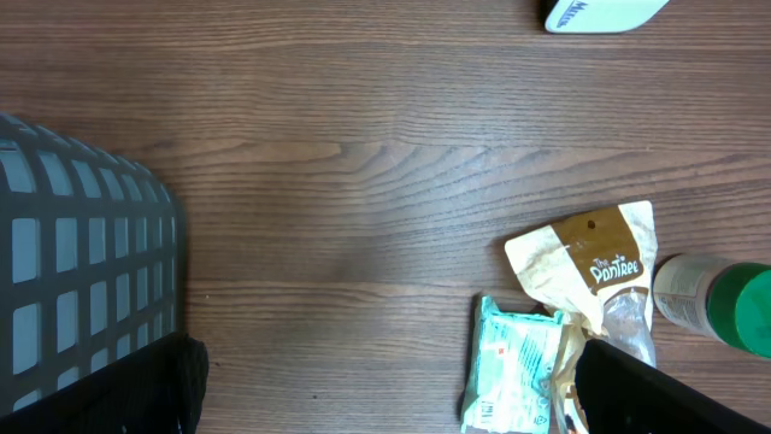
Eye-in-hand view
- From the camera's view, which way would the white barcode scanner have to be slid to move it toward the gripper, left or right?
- Left.
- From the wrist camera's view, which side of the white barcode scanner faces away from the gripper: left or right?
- Right.
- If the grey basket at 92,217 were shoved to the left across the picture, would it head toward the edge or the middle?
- The edge.
